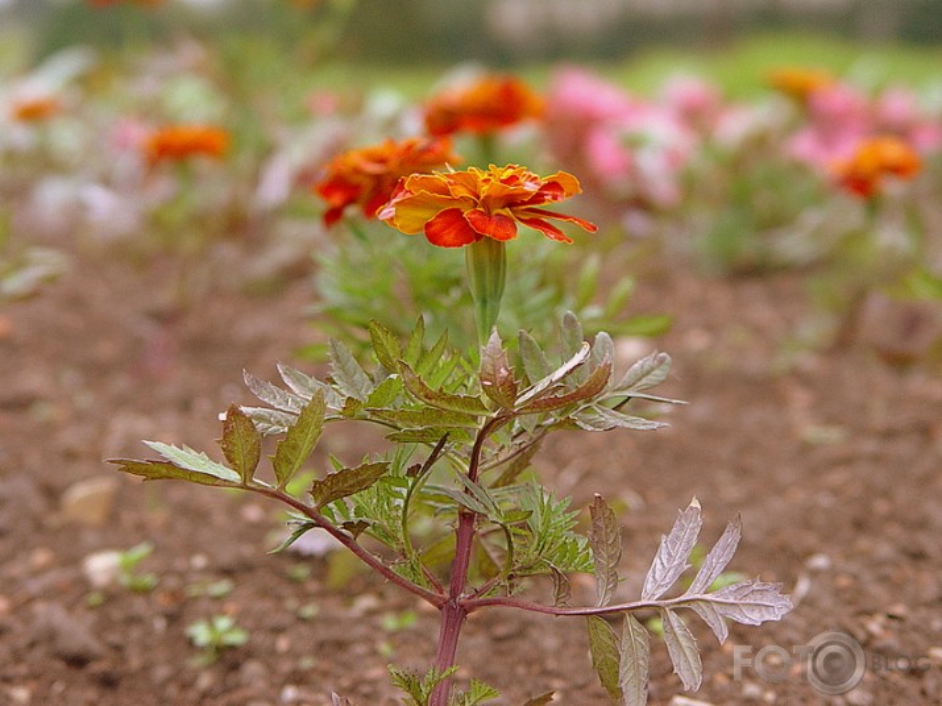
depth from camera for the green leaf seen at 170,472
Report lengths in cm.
Somewhere near 32.7 cm.
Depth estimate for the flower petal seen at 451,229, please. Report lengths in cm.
Roughly 34.3 cm from the viewpoint.
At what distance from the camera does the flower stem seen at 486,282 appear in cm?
Roughly 36.3 cm from the viewpoint.
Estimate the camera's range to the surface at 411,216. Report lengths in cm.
About 34.9 cm from the camera.
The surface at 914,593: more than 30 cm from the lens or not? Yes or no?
Yes.
